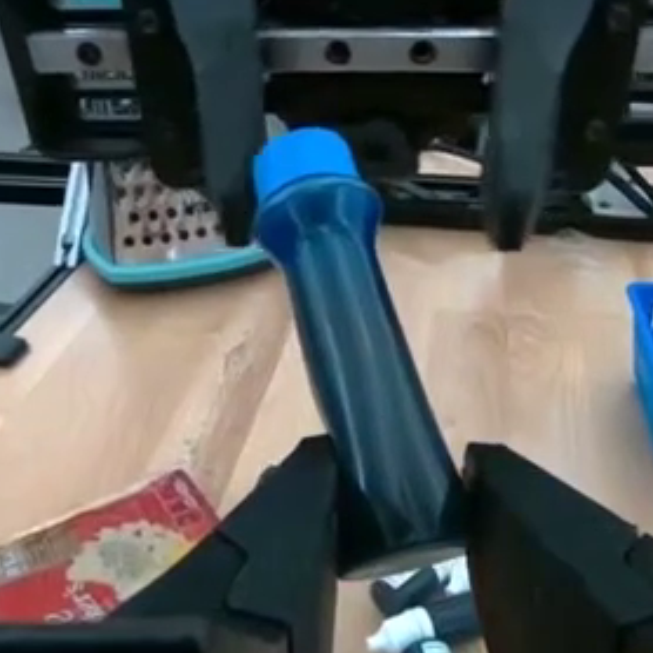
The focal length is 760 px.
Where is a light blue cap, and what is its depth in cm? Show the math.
Position in the image: (301, 156)
Edge pixels: (254, 174), (347, 147)
Span in the image = sqrt((347 - 254)^2 + (174 - 147)^2) = 97 px
True span: about 1.4 cm
Distance = focal length * true span / span in the image = 760 * 1.4 / 97 = 11.0 cm
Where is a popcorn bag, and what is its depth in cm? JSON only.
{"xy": [62, 576], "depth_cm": 32.1}
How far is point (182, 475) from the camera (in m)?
0.378
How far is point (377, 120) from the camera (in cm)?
19.1
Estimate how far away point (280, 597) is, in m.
0.062
